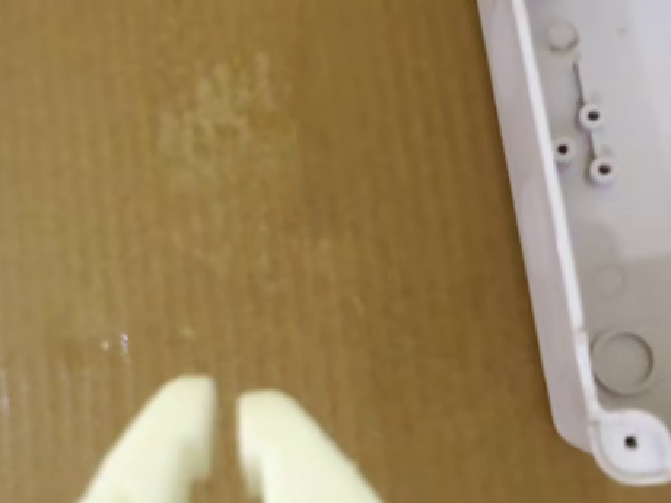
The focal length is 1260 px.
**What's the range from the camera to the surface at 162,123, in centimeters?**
24.6 centimeters.

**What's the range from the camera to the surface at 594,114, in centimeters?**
23.5 centimeters.

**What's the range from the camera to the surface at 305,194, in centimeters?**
24.0 centimeters.

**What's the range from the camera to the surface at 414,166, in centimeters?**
24.1 centimeters.

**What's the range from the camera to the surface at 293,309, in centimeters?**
23.6 centimeters.

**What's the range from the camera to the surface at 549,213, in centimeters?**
19.3 centimeters.

